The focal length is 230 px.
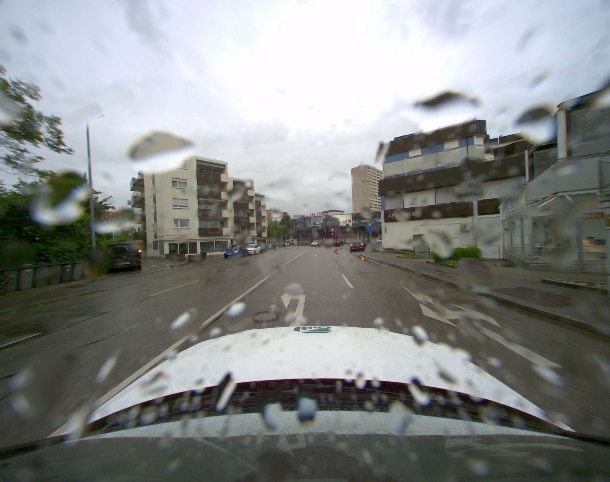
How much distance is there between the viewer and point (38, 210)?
33.5ft

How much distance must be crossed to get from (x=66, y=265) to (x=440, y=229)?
31.4 m

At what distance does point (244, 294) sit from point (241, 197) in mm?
44172

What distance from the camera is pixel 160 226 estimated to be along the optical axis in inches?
1235

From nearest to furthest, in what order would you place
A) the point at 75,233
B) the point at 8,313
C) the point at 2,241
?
1. the point at 8,313
2. the point at 2,241
3. the point at 75,233

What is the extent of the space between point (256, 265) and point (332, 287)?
9.38 meters

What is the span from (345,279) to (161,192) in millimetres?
30602

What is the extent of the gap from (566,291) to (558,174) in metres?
7.23

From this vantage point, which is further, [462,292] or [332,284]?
[332,284]

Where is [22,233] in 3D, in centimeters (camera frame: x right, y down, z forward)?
(-1226, -28, 976)

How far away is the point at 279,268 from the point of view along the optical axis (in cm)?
1229

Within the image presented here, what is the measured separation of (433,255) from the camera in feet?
40.1

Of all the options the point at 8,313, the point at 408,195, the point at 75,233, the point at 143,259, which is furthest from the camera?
the point at 408,195

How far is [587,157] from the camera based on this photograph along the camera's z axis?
9342mm

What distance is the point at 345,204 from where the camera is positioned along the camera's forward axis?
27.0 meters

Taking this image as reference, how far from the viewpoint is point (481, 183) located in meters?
24.5

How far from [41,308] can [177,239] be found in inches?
1033

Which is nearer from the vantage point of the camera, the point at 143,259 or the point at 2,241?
the point at 2,241

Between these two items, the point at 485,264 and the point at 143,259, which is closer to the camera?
the point at 485,264

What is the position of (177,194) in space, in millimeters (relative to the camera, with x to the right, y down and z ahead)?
(-17999, -6144, 31225)

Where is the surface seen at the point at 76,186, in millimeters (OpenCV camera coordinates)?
(-24798, -5525, 24301)

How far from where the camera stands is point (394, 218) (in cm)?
2919

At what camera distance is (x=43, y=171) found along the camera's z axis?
7.40 metres
